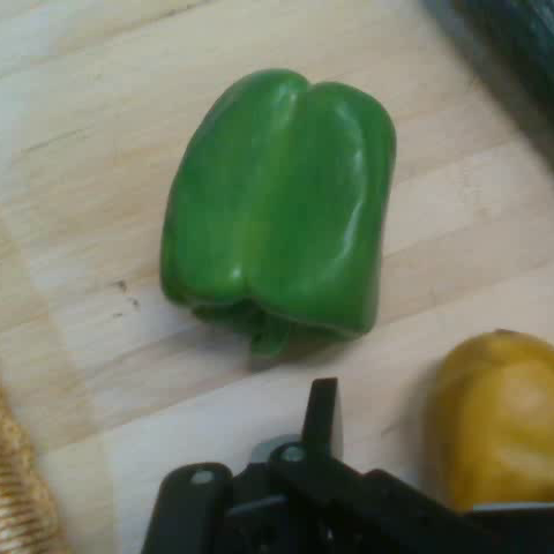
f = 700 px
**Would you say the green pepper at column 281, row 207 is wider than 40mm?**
Yes

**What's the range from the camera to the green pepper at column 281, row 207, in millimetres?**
Estimated at 196mm.

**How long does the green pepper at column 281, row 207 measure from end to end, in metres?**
Probably 0.090m.

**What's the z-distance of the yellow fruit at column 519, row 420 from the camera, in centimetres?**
18.5cm, roughly.

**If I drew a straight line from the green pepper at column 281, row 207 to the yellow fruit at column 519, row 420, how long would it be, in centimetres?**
About 8.7cm, straight-line.

